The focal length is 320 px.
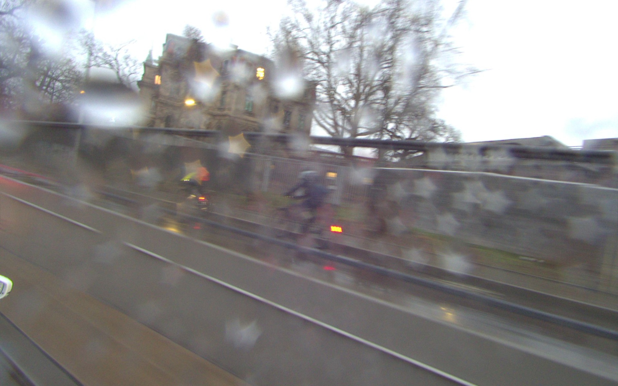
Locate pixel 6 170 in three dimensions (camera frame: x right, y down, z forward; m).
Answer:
(-5.79, -0.58, 6.05)

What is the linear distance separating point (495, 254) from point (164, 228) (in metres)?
8.74

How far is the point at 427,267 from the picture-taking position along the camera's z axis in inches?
273

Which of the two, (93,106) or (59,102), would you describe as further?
(59,102)

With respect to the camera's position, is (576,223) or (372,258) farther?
(576,223)

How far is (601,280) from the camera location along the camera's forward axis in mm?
7151

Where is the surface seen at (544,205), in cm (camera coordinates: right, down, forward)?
(627, 10, 852)

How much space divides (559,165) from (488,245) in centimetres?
2541

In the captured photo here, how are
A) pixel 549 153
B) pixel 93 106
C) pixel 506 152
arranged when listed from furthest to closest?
pixel 506 152 > pixel 549 153 > pixel 93 106

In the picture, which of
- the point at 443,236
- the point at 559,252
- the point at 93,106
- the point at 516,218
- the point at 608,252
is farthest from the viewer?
the point at 93,106

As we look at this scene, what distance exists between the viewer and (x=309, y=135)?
59229mm

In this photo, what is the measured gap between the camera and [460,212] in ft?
32.1

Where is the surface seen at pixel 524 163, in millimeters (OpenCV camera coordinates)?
(20949, -3597, 31052)

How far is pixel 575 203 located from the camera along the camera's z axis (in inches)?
325

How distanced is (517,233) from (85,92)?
23.1 metres

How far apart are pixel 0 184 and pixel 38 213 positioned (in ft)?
5.93

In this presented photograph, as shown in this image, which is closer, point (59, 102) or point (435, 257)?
point (435, 257)

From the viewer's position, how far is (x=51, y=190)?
183 inches

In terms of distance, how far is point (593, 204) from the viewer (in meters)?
8.05

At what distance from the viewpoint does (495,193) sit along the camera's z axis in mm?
9192

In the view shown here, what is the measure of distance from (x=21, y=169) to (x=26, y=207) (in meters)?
1.31

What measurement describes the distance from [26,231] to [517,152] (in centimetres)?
3850

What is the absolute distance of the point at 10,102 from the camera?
33843 millimetres
